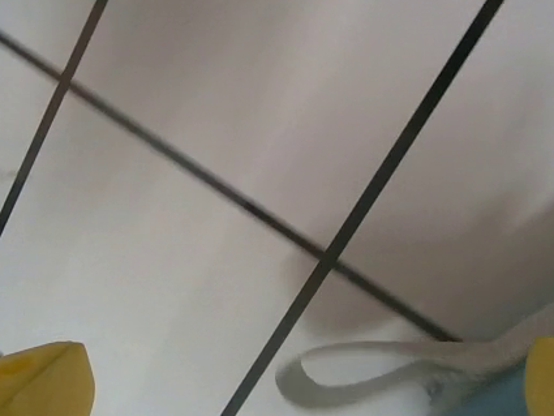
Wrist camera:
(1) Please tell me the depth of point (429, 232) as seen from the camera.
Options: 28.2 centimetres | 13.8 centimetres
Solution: 13.8 centimetres
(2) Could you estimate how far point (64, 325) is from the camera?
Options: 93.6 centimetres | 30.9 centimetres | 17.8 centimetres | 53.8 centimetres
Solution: 17.8 centimetres
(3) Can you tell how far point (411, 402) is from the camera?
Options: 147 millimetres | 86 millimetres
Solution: 147 millimetres
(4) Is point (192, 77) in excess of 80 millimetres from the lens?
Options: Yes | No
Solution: Yes
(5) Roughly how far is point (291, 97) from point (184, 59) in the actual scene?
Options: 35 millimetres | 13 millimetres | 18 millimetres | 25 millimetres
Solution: 35 millimetres
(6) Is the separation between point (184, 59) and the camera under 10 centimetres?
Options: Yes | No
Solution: No
